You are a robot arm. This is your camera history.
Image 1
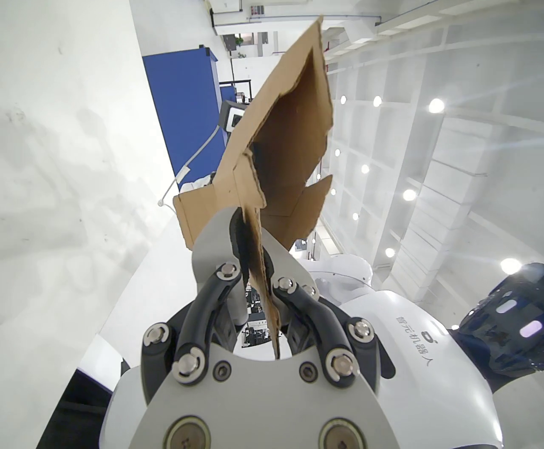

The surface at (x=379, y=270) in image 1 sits 6.47 m from the camera.
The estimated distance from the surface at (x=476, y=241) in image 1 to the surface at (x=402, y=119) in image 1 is 3.15 m.
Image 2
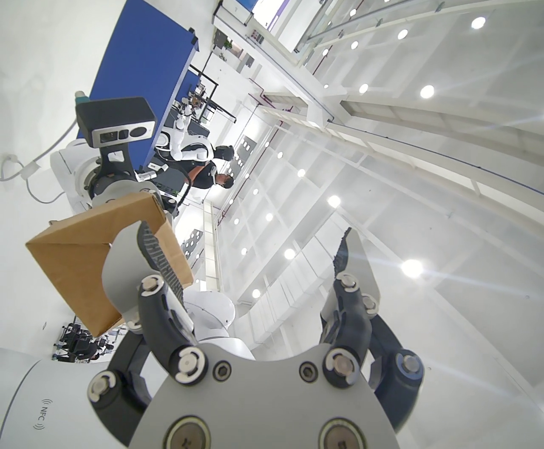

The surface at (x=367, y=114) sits 5.32 m from the camera.
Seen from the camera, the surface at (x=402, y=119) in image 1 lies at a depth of 4.71 m.
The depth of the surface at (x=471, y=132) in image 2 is 3.02 m.
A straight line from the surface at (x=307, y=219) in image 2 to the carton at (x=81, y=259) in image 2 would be 6.06 m long.
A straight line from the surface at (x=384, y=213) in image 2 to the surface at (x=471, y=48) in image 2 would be 3.30 m long.
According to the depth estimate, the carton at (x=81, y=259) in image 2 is 0.13 m from the camera.
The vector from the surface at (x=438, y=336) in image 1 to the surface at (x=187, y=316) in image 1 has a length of 0.40 m.
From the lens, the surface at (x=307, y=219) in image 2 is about 6.02 m away.
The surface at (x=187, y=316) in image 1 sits 0.07 m from the camera.
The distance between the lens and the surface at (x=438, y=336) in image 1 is 0.30 m.
